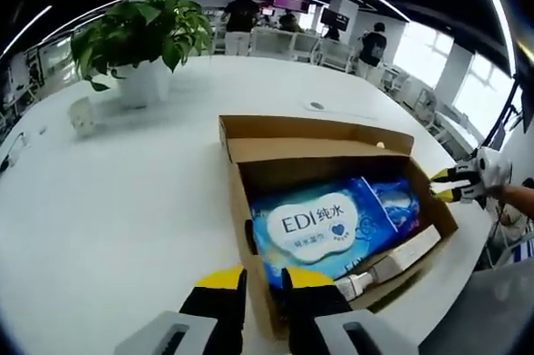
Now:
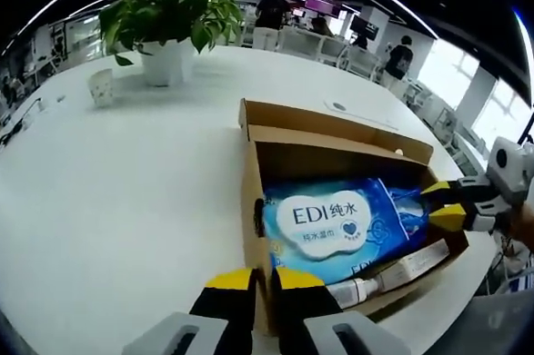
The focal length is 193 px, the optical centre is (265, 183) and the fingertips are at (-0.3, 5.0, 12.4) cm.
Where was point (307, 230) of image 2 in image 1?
[297, 237]
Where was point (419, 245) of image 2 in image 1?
[409, 235]
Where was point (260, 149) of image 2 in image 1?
[242, 167]
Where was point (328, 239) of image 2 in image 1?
[319, 243]
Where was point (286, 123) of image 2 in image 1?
[265, 132]
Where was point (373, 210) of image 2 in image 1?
[359, 208]
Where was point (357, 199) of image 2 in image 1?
[342, 200]
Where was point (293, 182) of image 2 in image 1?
[279, 192]
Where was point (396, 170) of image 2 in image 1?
[378, 165]
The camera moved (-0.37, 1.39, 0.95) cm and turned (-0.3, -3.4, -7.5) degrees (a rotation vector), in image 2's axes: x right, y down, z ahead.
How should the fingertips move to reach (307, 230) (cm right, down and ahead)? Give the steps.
In image 1: (297, 237)
Lens distortion: small
Corrected for the turn = (297, 237) rotated by (0.3, 3.4, 7.5) degrees = (301, 241)
Shift in y = 241 - 230 = 11 px
Pixels from centre = 241 - 183 = 58 px
Depth = (focal length * move down - pixels from centre * move ahead) / shift = (193 * 1.39 - 58 * 0.95) / 11 = (268.27 - 55.1) / 11 = 213.17 / 11 = 19.4 cm
Right of the camera ~ 4.3 cm
Down from the camera ~ 4.9 cm
From the fingertips = (right, down, depth) - fingertips = (4.3, 4.9, 19.4) - (-0.3, 5.0, 12.4) = (4.6, -0.1, 7.0) cm
Between the fingers? no
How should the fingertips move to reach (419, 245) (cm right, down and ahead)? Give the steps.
In image 1: (409, 235)
Lens distortion: large, but it has little effect on this depth
Corrected for the turn = (409, 235) rotated by (0.3, 3.4, 7.5) degrees = (419, 256)
Shift in y = 256 - 245 = 11 px
Pixels from centre = 256 - 183 = 73 px
Depth = (focal length * move down - pixels from centre * move ahead) / shift = (193 * 1.39 - 73 * 0.95) / 11 = (268.27 - 69.35) / 11 = 198.92 / 11 = 18.1 cm
Right of the camera ~ 20.1 cm
Down from the camera ~ 8.1 cm
From the fingertips = (right, down, depth) - fingertips = (20.1, 8.1, 18.1) - (-0.3, 5.0, 12.4) = (20.4, 3.1, 5.7) cm
Between the fingers? no
